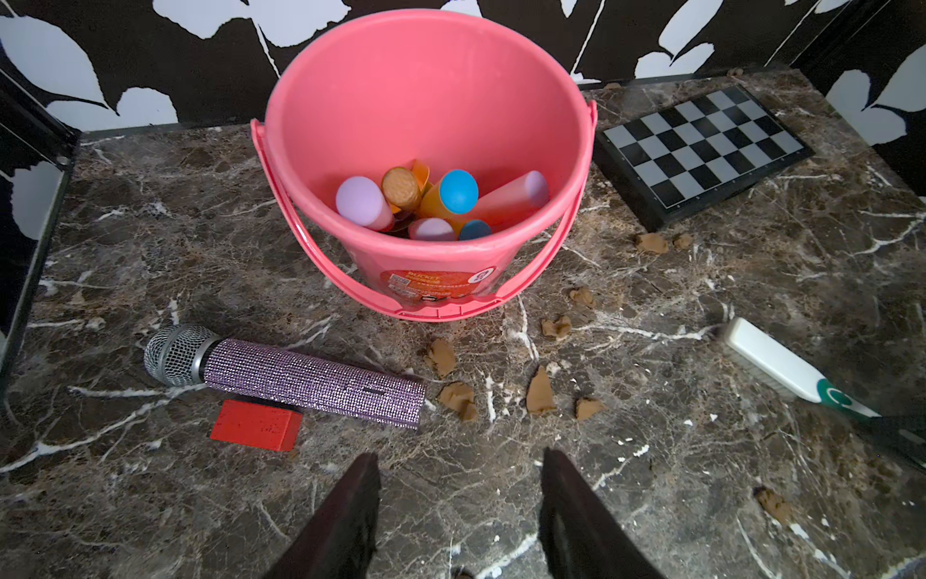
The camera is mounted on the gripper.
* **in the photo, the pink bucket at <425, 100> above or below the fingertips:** above
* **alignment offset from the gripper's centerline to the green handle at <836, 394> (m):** right 0.37; down 0.14
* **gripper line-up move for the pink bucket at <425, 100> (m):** left 0.03; up 0.09
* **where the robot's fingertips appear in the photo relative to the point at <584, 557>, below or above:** above
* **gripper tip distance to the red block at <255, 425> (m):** 0.24
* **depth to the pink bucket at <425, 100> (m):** 0.30
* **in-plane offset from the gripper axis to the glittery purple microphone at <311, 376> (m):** left 0.12; down 0.10
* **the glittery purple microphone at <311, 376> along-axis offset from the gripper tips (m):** 0.15
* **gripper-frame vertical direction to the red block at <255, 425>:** down
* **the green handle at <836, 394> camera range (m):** 0.31
